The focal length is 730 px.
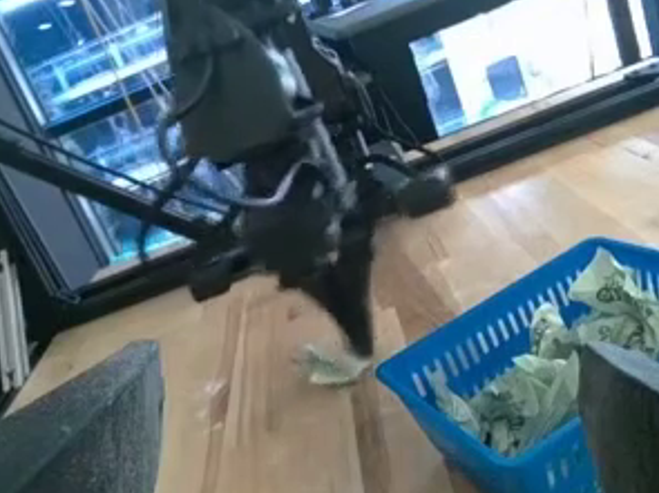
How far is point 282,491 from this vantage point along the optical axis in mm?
407

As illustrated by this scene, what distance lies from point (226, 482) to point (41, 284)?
0.44m

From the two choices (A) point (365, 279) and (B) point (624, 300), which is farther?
(A) point (365, 279)

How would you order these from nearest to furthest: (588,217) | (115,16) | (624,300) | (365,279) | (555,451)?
1. (555,451)
2. (624,300)
3. (365,279)
4. (588,217)
5. (115,16)

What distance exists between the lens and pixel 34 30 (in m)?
3.46

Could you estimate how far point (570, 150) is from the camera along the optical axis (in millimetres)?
743

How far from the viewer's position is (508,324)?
400 millimetres

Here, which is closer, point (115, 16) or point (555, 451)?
point (555, 451)

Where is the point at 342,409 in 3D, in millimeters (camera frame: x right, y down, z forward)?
(8, 103, 462)

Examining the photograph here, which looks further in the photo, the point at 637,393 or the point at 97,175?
the point at 97,175

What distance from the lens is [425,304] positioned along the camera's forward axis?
549 mm

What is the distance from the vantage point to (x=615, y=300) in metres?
0.36

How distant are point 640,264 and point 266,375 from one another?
27.6 centimetres

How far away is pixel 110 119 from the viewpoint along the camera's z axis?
142.88 inches

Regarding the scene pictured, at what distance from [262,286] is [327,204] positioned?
0.31 metres

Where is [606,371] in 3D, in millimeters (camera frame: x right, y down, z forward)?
(38, 17, 99)

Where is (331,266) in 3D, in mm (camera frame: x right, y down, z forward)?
(1, 13, 458)

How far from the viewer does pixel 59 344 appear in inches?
30.32

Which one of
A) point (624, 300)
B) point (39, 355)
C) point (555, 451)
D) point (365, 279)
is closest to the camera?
point (555, 451)

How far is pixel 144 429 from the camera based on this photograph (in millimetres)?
95

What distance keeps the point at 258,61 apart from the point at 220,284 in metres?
0.17

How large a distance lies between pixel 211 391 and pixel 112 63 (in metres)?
3.30

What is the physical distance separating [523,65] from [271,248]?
3.04 metres
